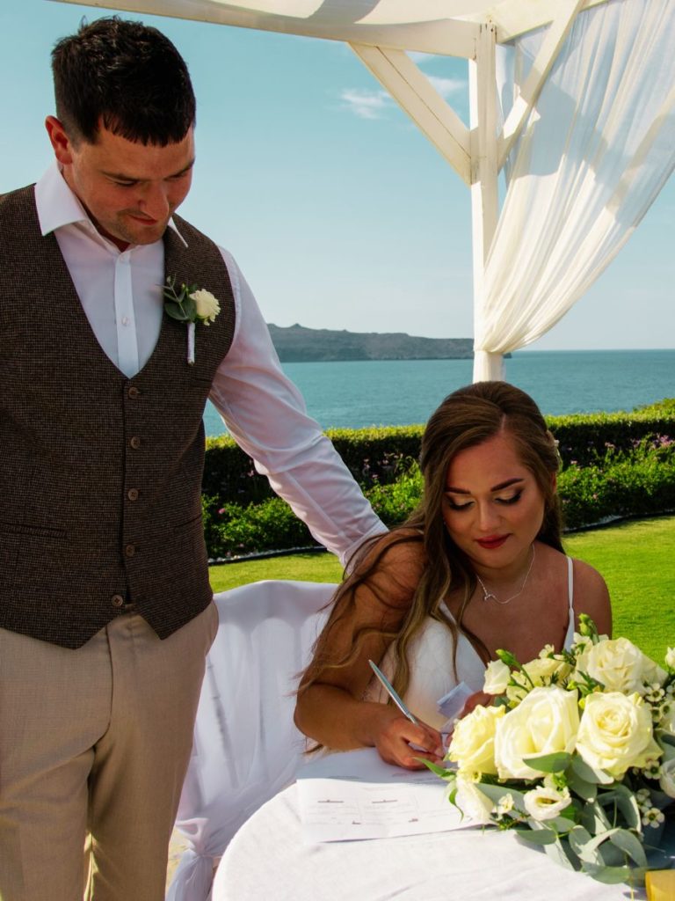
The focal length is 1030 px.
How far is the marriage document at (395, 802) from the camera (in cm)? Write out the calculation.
Edges: (296, 801), (449, 789)
Actual span ≈ 22.4 cm
Span in the image = √((449 − 296)² + (801 − 789)²) = 153 px
Depth = focal length × actual span ÷ span in the image = 1030 × 22.4 ÷ 153 = 150.8 cm
